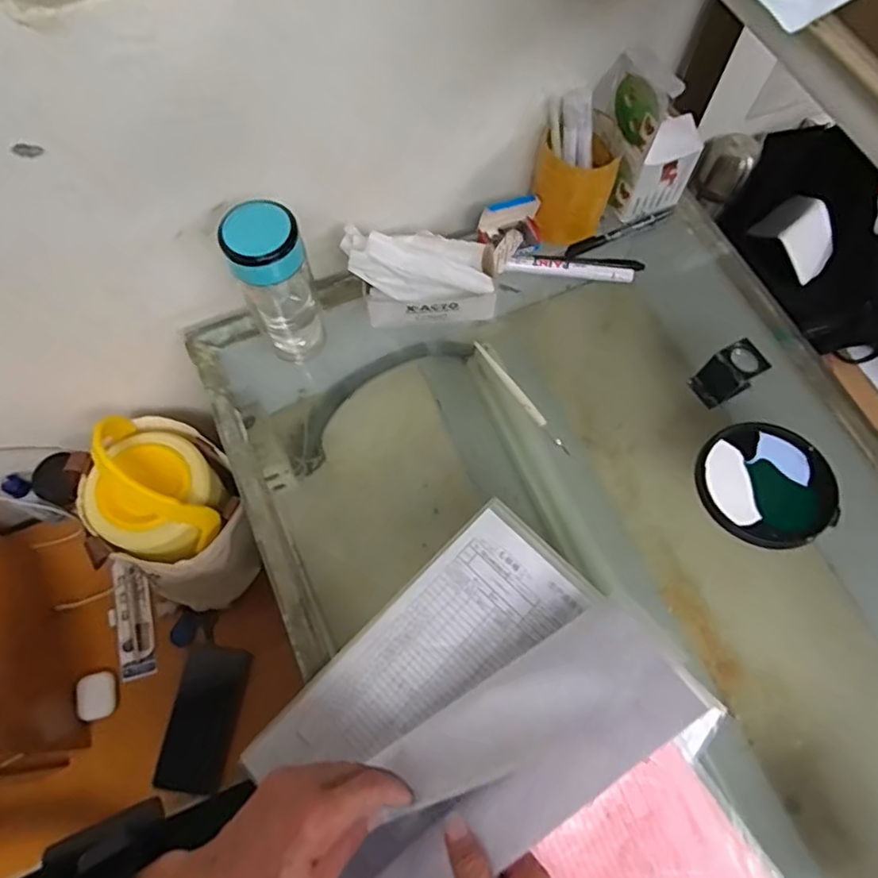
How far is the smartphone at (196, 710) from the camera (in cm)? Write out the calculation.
Opposite edges: (223, 647), (183, 794)
Real size across the line of sight ≈ 19.1 cm
Size in the image = √((223 − 183)² + (794 − 647)²) = 152 px
Focal length ≈ 620 px
Distance from the camera = focal length × real size / size in the image = 620 × 19.1 / 152 = 77.9 cm
